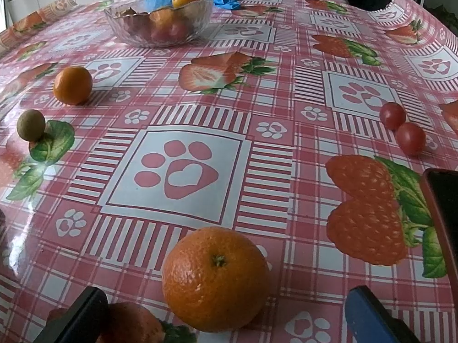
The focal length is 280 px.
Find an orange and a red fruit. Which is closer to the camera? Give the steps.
Orange: at (215, 281), depth ≈ 8.9 cm
Red fruit: at (409, 136), depth ≈ 15.5 cm
Comparison: 8.9 < 15.5
Closer to the camera: orange
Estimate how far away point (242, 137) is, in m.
0.171
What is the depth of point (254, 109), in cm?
18.9
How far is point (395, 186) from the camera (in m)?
0.148
